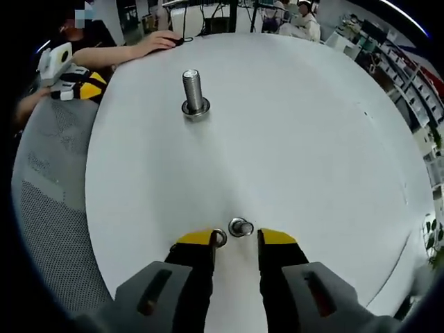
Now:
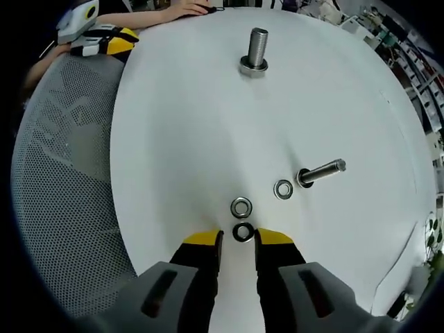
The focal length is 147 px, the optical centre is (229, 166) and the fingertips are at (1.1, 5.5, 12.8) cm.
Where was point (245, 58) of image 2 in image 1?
[186, 103]
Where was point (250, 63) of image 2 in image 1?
[190, 108]
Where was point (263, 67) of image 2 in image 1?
[204, 109]
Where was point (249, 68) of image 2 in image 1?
[190, 113]
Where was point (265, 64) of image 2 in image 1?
[206, 105]
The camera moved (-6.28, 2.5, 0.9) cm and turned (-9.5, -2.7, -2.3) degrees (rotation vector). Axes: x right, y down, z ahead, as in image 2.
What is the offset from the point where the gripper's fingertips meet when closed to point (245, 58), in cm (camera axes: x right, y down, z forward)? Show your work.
In image 1: (186, 103)
Lens distortion: too large to triangulate
Estimated depth ≈ 15.2 cm
Right of the camera ≈ 2.1 cm
Down from the camera ≈ -13.9 cm
Offset = (right, down, depth) - fingertips = (2.1, -13.9, 15.2) - (1.1, 5.5, 12.8) = (1.0, -19.4, 2.4) cm
Would closing now pinch that exact spot? no
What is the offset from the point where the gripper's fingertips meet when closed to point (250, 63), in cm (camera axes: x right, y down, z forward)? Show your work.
In image 1: (190, 108)
Lens distortion: too large to triangulate
Estimated depth ≈ 15.0 cm
Right of the camera ≈ 2.5 cm
Down from the camera ≈ -12.8 cm
Offset = (right, down, depth) - fingertips = (2.5, -12.8, 15.0) - (1.1, 5.5, 12.8) = (1.4, -18.3, 2.2) cm
Would closing now pinch that exact spot? no
